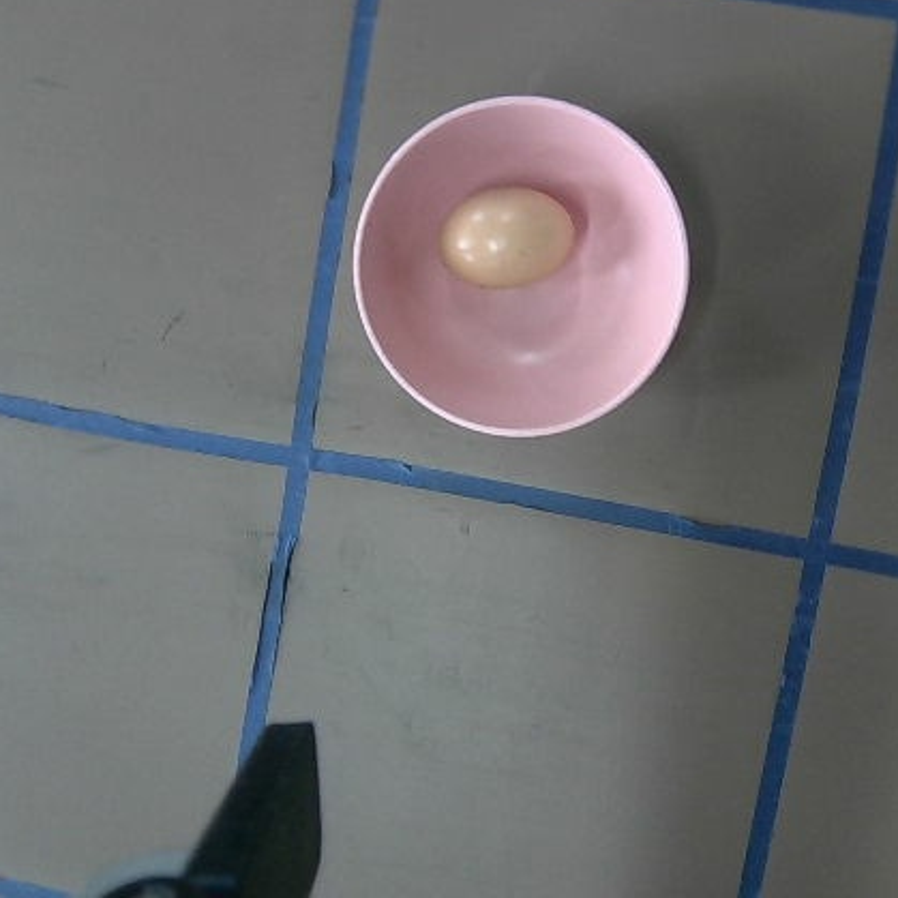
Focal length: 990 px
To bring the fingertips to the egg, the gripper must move two centimetres left, nine centimetres up and twenty-seven centimetres forward.
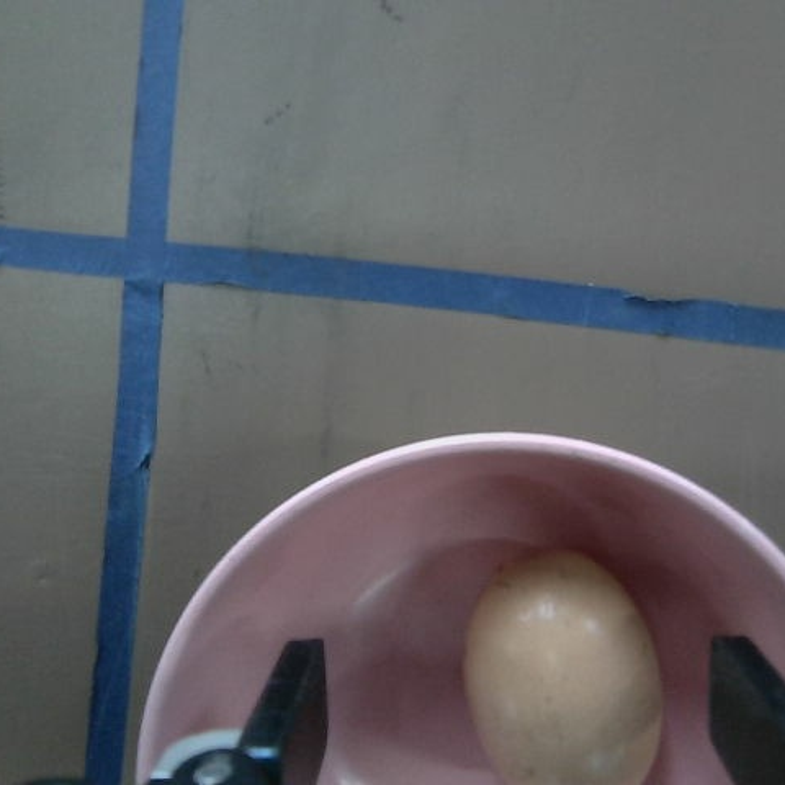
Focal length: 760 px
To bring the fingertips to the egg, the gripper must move one centimetre right, zero centimetres up and zero centimetres back.
